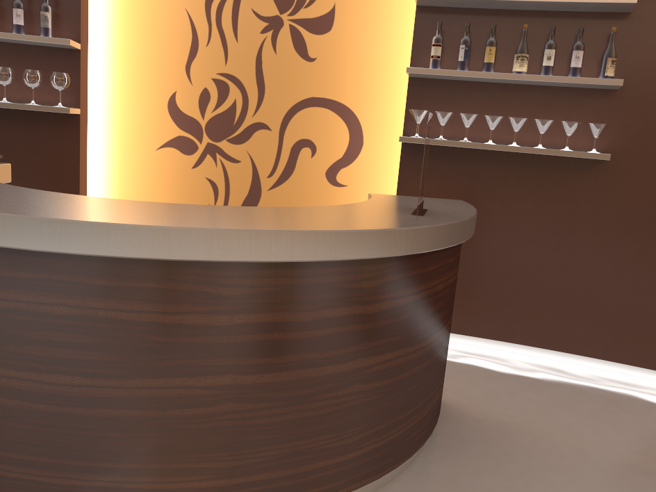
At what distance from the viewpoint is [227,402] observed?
6.47 ft

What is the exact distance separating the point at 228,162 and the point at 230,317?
3.24 meters

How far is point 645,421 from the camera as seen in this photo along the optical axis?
3355mm

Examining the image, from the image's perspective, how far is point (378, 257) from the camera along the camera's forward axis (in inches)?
81.9

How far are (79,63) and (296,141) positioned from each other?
1663mm

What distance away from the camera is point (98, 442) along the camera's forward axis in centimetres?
192

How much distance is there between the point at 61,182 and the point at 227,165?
1.28 metres

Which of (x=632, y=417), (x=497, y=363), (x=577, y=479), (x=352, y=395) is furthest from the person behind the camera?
(x=497, y=363)

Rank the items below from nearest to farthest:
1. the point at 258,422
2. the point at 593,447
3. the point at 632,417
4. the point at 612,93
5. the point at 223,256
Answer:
the point at 223,256, the point at 258,422, the point at 593,447, the point at 632,417, the point at 612,93

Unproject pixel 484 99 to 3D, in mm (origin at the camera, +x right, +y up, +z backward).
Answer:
(1011, 948, -3985)

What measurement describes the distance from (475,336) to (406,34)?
2337mm

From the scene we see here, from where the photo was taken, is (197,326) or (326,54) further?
(326,54)

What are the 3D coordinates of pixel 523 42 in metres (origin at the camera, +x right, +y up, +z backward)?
(1.18, 1.23, -3.74)

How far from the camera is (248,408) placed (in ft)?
6.57

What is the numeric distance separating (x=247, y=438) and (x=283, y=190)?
317 cm

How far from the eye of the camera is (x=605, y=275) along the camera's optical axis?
3918 millimetres

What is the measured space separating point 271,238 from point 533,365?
9.20 ft

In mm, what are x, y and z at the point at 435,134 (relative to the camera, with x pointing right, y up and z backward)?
(711, 738, -4088)

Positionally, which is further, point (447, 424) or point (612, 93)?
point (612, 93)

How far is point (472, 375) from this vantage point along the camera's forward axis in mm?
3804

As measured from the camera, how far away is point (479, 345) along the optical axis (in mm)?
4344

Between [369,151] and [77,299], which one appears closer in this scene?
[77,299]

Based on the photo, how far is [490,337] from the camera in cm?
421
